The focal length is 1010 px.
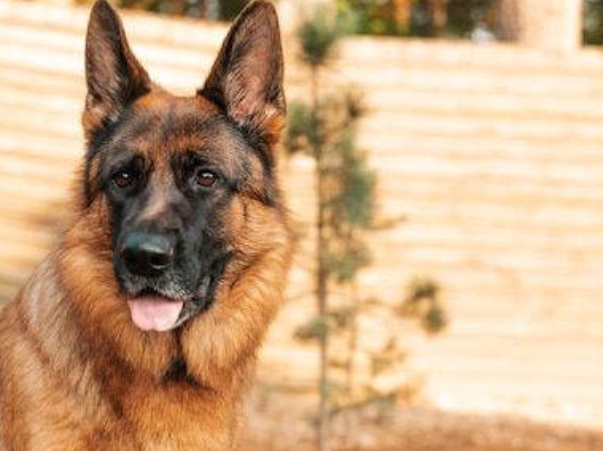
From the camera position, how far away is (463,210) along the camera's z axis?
7800 mm

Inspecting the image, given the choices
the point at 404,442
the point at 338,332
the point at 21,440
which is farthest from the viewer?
the point at 404,442

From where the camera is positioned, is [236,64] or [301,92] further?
[301,92]

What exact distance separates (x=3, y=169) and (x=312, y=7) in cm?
321

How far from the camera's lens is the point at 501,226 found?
7.81 m

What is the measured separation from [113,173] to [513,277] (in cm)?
520

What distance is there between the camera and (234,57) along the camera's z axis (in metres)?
3.33

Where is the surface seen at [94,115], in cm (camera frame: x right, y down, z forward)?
(-67, -36, 328)

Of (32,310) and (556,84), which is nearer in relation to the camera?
(32,310)

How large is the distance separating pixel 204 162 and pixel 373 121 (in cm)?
468

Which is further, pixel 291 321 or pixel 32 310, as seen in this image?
pixel 291 321

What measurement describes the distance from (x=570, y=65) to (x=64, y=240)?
554 cm

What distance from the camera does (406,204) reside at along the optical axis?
25.6 ft

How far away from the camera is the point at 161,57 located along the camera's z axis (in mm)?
7700

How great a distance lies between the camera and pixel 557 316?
7.83 meters

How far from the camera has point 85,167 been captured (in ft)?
10.7

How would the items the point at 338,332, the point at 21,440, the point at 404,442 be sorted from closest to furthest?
the point at 21,440, the point at 338,332, the point at 404,442

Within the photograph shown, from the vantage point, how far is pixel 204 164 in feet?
10.5

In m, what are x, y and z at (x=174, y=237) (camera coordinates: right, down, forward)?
(-0.37, 0.04, 2.96)

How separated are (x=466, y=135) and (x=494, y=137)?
0.21m

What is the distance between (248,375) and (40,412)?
0.73 m

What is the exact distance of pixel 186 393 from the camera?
3.11 m

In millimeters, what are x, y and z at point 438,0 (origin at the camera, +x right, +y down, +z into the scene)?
(2998, -4934, 22248)
